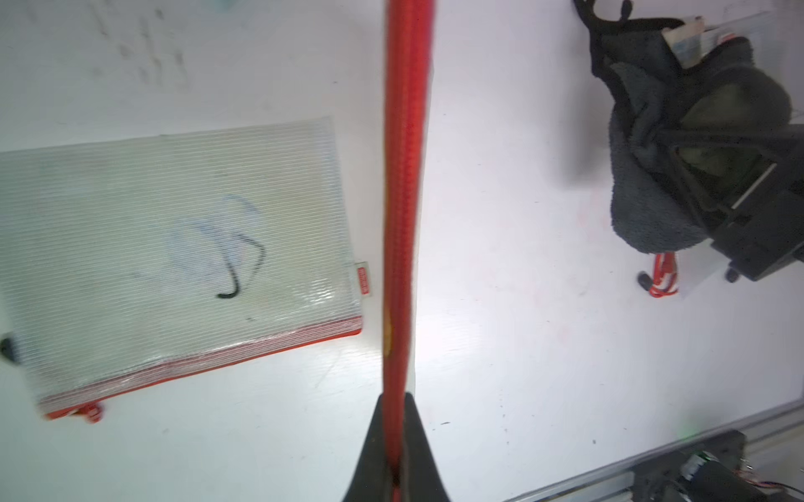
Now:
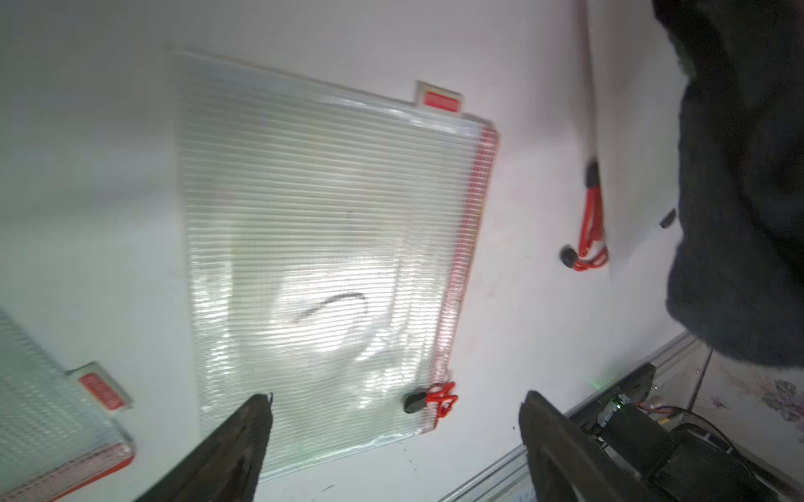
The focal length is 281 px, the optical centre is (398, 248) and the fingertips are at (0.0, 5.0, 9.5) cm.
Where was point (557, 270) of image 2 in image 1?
[635, 290]
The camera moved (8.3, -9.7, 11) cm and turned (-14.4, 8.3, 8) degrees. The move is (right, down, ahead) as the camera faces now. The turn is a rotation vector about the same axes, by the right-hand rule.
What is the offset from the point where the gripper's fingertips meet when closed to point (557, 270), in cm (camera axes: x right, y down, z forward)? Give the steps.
Same point in image 1: (635, 290)
Lens distortion: small
With the camera's turn undone = (635, 290) rotated by (14.4, -8.3, -8) degrees = (573, 191)
Parallax in y = 191 - 270 = -79 px
Pixels from centre = 191 - 248 = -57 px
Depth = (focal length * move down - pixels from centre * move ahead) / parallax = (281 * (-9.7) - (-57) * 11) / (-79) = (-2725.7 - (-627)) / (-79) = -2098.7 / (-79) = 26.6 cm
Right of the camera = (x - centre x) * depth / focal length = (557 - 398) * 26.6 / 281 = 15.1 cm
Down from the camera = (y - centre y) * depth / focal length = (270 - 248) * 26.6 / 281 = 2.1 cm
From the fingertips = (right, down, depth) - fingertips = (15.1, 2.1, 26.6) - (0.0, 5.0, 9.5) = (15.1, -2.9, 17.1) cm
If I closed now, would that point be between the fingertips? no
